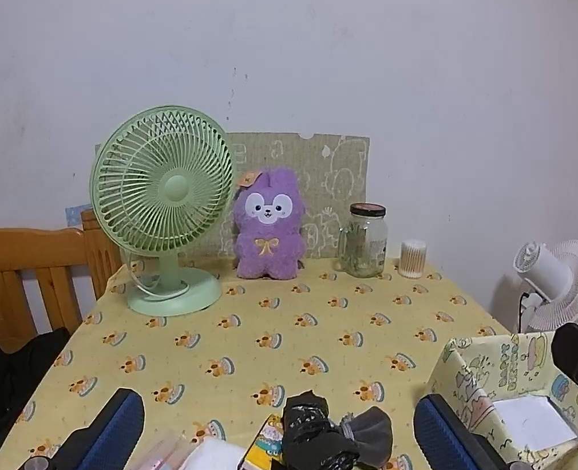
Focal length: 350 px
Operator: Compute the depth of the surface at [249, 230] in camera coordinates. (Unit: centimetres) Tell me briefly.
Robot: The surface at [249, 230] has a depth from the camera of 67.7 centimeters.
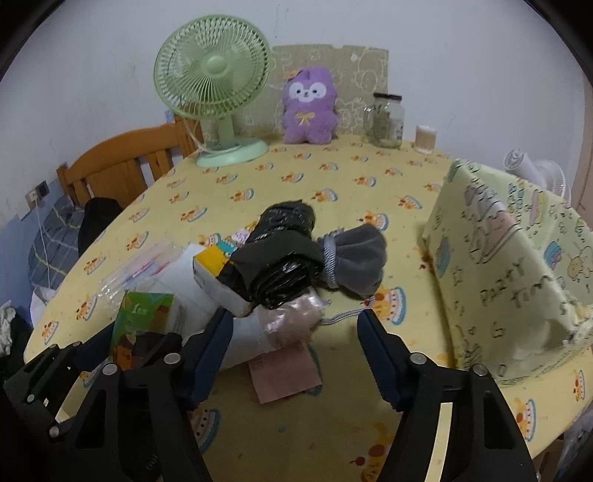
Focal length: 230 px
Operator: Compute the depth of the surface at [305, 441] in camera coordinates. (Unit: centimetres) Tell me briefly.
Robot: The surface at [305, 441] has a depth from the camera of 9.6 centimeters.
